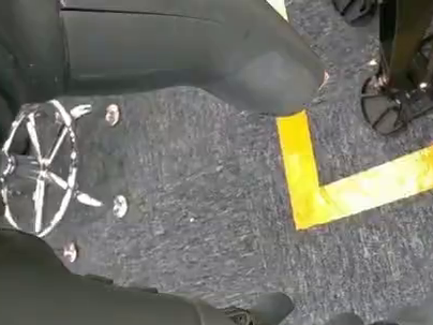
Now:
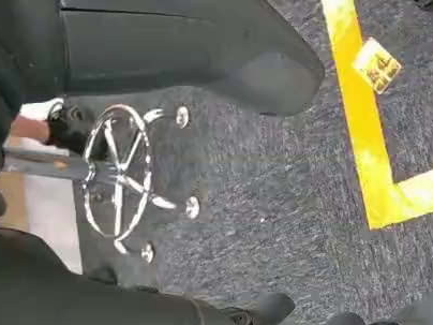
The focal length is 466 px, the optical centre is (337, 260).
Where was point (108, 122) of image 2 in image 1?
[31, 116]
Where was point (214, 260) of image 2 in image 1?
[142, 259]
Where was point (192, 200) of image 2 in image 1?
[120, 198]
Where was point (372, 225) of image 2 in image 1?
[299, 226]
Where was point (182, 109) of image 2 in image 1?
[112, 107]
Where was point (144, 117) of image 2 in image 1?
[70, 112]
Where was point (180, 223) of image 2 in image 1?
[107, 222]
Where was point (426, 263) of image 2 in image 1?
[348, 262]
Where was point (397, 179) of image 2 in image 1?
[322, 182]
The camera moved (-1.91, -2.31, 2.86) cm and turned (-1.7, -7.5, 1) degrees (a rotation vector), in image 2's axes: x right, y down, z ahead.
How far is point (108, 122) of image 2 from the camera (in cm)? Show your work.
In image 1: (31, 116)
Lens distortion: small
With the camera's turn undone = (31, 116) rotated by (1.7, 7.5, -1) degrees = (107, 116)
Shift in y = 116 - 122 = -6 px, too small to triangulate
Estimated depth ≈ 110.8 cm
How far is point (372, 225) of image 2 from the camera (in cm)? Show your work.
In image 1: (299, 226)
Lens distortion: small
With the camera's turn undone = (299, 226) rotated by (1.7, 7.5, -1) degrees = (359, 212)
Shift in x = 359 - 372 = -13 px
Pixels from centre = 359 - 337 = 22 px
Depth = (focal length × move right - pixels from centre × move ahead) / shift = (466 × (-1.91) - 22 × 2.86) / (-13) = (-890.06 - 62.92) / (-13) = -952.98 / (-13) = 73.3 cm
